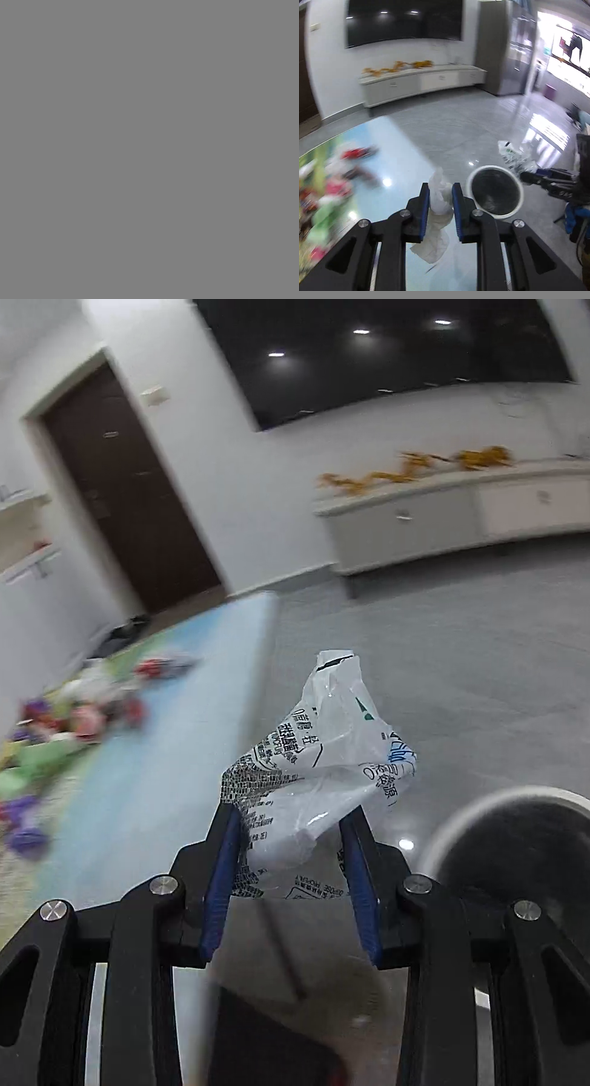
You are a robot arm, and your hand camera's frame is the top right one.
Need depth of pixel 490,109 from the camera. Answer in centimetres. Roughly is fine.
167 centimetres.
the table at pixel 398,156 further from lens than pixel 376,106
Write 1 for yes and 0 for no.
0
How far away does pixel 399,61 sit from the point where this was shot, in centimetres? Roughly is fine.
133 centimetres.
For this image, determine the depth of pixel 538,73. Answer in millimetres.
2555 millimetres.
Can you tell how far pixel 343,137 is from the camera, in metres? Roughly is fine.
0.37 metres.
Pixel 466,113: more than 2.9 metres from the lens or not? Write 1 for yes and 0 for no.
0
